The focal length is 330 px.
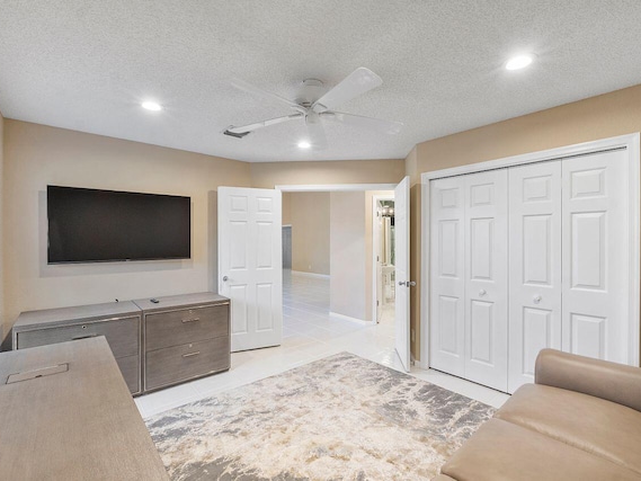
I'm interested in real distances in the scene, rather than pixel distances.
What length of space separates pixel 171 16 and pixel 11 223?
2.52m

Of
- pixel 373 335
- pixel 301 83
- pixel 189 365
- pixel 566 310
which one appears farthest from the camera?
pixel 373 335

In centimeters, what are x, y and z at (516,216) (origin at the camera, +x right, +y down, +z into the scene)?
(171, -20, 282)

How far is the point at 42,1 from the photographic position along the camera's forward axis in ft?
4.72

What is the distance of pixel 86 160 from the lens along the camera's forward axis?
3188 mm

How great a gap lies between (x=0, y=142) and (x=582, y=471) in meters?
4.22

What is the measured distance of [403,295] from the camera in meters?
3.48

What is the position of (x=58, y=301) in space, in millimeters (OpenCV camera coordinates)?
(-2412, 561, 3049)

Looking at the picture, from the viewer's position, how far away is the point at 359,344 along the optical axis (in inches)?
170

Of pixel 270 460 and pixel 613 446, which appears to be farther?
pixel 270 460

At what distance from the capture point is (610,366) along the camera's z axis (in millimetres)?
1802

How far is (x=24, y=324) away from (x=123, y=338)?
0.67m

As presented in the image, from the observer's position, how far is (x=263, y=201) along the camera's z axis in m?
4.17

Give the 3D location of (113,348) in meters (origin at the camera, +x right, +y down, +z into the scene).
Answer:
(-1.75, 0.91, 2.79)

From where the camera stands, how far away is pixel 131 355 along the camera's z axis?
9.46 feet

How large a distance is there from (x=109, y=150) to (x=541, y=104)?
12.8 feet

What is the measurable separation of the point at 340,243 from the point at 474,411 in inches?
136

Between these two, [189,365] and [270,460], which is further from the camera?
[189,365]

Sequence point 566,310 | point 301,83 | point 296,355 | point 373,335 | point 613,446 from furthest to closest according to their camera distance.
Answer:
point 373,335, point 296,355, point 566,310, point 301,83, point 613,446

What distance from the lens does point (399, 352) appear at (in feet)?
12.1

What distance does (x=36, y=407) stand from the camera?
117cm

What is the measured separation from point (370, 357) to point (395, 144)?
2445 mm

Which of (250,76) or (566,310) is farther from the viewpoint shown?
(566,310)
